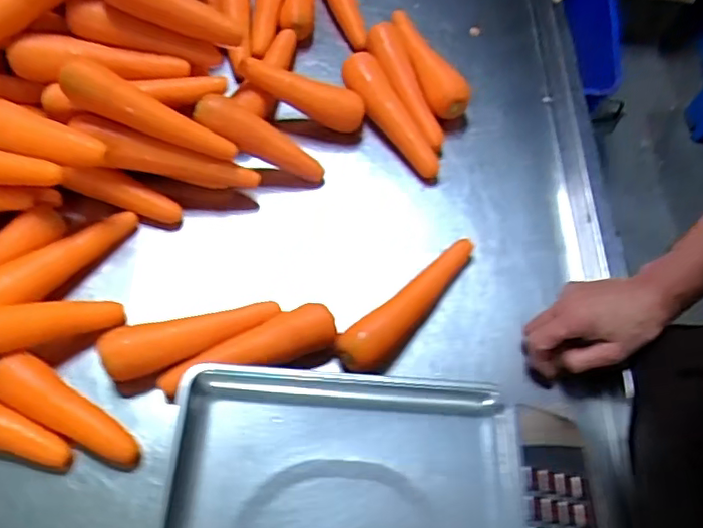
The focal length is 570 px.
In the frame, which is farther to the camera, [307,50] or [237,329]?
[307,50]

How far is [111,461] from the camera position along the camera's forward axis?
1.581 feet

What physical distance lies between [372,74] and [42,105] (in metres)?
0.359

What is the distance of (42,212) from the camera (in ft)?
1.838

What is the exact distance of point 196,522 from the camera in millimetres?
380

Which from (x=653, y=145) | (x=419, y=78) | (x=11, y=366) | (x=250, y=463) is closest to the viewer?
(x=250, y=463)

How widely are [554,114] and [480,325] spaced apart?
0.333 m

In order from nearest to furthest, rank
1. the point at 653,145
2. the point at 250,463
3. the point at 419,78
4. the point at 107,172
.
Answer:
the point at 250,463
the point at 107,172
the point at 419,78
the point at 653,145

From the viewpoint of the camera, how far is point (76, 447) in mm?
485

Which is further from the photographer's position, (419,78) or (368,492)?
(419,78)

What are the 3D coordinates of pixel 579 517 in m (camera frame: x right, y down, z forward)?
(0.178, 0.198, 0.453)

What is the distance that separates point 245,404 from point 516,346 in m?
0.288

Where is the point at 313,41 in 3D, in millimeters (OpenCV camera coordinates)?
(-51, -297, 762)

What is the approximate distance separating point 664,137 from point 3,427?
2.081m

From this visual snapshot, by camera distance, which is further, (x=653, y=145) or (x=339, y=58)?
(x=653, y=145)

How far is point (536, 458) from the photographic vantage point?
1.485ft

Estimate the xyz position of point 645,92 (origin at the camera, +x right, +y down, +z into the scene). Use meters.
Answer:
(0.957, -0.558, 1.896)

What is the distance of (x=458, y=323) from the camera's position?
22.75 inches

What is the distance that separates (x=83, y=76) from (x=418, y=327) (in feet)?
1.307

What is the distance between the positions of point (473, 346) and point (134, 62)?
1.482ft

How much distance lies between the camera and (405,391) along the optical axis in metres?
0.421

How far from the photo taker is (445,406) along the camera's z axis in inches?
16.46

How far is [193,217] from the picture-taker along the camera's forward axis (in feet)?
2.074
